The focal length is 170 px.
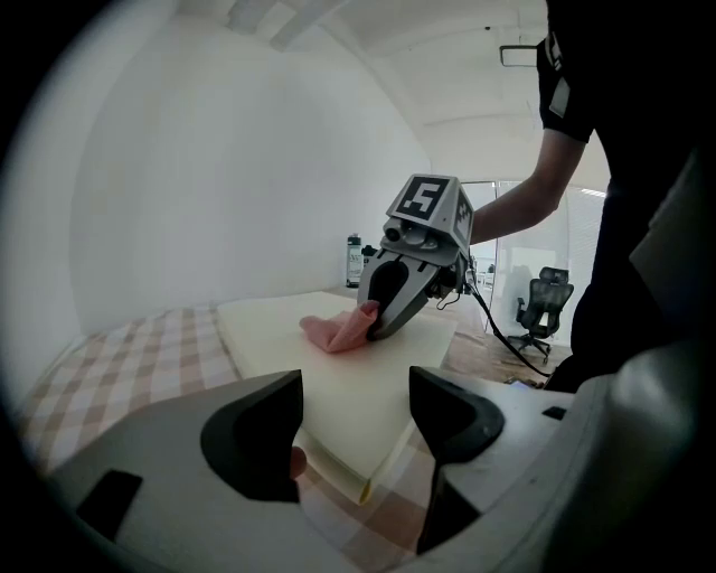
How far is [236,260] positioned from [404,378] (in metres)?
0.562

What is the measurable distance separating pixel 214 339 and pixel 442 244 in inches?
15.31

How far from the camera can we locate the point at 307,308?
234mm

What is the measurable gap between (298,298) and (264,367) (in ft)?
0.849

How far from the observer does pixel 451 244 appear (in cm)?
15.9

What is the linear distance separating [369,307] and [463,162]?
3.071 meters

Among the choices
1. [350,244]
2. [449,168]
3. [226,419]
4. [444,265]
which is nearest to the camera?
[226,419]

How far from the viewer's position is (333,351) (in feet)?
0.504

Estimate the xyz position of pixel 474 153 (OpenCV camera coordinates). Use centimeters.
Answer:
(177.6, -201.5, 187.6)

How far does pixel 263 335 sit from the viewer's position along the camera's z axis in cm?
14.3

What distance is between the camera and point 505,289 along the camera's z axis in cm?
232.8

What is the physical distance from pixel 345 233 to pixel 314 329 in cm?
72.1

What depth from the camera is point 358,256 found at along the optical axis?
0.822m

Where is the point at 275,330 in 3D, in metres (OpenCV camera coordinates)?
(-0.080, 0.044, 0.152)

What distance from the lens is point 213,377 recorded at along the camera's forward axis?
0.161 meters

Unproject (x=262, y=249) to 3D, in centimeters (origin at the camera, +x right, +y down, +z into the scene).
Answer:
(-32.5, -12.5, 52.1)

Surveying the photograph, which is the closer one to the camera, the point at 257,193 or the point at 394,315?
the point at 394,315

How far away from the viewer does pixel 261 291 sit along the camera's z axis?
1.775ft

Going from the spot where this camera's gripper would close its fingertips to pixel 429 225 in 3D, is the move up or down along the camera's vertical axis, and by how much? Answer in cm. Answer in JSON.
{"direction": "up", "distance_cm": 11.1}

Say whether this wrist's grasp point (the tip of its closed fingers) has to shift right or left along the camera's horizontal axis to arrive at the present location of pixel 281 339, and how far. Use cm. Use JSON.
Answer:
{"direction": "left", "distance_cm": 7.7}

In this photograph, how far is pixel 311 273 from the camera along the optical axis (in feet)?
2.301

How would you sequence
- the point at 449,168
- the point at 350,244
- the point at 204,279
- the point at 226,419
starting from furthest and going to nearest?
the point at 449,168
the point at 350,244
the point at 204,279
the point at 226,419

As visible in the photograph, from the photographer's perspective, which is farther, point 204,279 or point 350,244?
point 350,244

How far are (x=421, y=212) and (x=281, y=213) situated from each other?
0.549 metres

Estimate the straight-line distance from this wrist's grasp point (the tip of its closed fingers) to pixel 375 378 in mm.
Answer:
31

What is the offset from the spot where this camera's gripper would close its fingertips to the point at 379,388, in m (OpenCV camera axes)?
(0.009, 0.028, 0.011)

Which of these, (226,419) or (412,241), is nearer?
(226,419)
